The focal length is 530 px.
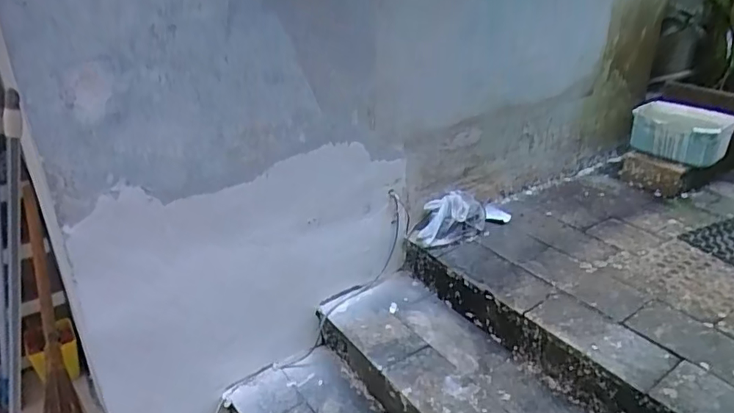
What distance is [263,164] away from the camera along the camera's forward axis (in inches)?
49.06

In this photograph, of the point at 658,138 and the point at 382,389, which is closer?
the point at 382,389

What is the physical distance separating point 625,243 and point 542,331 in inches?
24.07

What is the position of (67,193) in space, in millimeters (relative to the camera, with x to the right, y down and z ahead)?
(-571, -24, 1003)

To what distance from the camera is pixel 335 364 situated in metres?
1.550

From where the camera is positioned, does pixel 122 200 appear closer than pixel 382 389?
Yes

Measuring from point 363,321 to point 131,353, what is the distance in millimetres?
621

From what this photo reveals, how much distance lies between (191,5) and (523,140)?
1.512 metres

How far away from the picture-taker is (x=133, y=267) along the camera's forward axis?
1.146 m

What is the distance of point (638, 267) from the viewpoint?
1569 mm

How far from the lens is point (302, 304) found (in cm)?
156.3

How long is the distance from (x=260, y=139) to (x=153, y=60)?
0.290m

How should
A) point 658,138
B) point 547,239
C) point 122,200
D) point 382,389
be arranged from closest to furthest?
point 122,200 → point 382,389 → point 547,239 → point 658,138

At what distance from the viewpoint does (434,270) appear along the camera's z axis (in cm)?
162.6

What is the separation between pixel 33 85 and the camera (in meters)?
0.900

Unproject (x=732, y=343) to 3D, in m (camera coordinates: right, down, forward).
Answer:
(0.866, 0.325, 1.249)

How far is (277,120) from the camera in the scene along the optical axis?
1.216m

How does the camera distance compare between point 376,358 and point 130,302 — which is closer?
point 130,302

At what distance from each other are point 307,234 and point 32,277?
104.4 cm

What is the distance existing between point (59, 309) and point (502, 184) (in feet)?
5.836

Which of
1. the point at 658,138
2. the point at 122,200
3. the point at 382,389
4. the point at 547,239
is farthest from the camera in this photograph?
the point at 658,138

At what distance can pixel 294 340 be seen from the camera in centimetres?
156.6

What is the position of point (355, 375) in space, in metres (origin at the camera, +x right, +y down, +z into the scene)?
(-0.032, 0.479, 1.490)
